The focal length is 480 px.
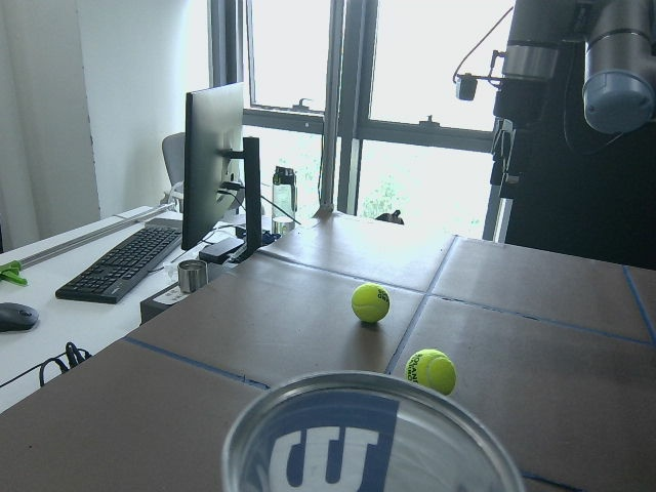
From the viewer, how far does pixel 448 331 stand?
81.7cm

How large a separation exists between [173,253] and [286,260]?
0.392m

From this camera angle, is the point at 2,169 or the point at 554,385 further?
the point at 2,169

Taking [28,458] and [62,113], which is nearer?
[28,458]

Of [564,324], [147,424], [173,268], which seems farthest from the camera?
[173,268]

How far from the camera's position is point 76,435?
547 mm

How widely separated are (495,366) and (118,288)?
80.5 cm

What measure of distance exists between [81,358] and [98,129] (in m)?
1.572

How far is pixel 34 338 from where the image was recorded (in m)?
0.893

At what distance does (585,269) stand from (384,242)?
0.476 metres

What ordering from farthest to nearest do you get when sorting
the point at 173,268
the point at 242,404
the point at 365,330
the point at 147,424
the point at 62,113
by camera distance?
1. the point at 62,113
2. the point at 173,268
3. the point at 365,330
4. the point at 242,404
5. the point at 147,424

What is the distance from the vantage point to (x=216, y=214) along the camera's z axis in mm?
1168

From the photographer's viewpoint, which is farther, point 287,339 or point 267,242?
point 267,242

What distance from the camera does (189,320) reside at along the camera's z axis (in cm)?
80.2

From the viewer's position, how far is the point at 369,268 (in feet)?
3.453

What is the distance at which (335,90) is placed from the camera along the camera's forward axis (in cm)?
125.0

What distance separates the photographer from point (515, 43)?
0.635 m

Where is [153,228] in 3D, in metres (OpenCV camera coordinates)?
(-0.528, -0.062, 1.438)

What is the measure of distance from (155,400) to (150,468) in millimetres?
115

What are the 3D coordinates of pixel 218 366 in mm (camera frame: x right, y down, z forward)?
(-158, 169, 686)

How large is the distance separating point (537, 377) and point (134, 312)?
2.563 feet

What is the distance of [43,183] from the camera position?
7.067 feet

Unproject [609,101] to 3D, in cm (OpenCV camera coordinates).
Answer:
(32.8, -17.1, 55.5)
